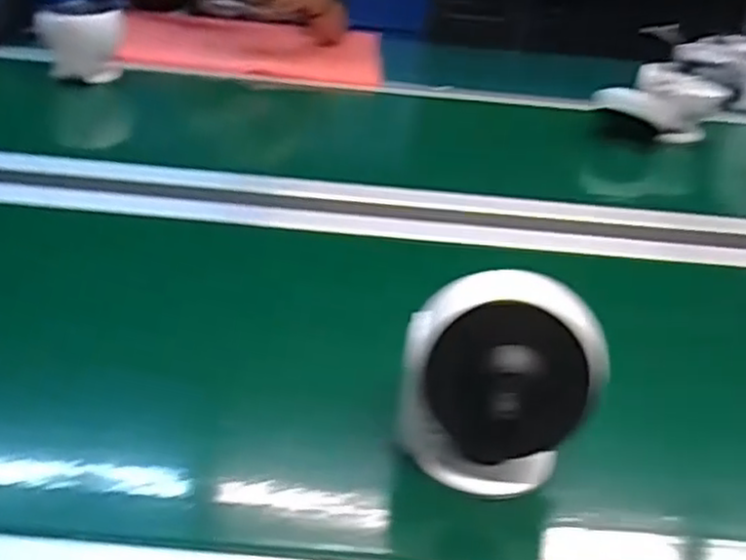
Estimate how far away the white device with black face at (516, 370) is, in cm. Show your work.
Opposite edges: (500, 269), (500, 498)
Real size ~ 14.5 cm
Apparent size = 498 - 269 = 229 px
Focal length ~ 710 px
Depth = focal length * real size / apparent size = 710 * 14.5 / 229 = 45.0 cm
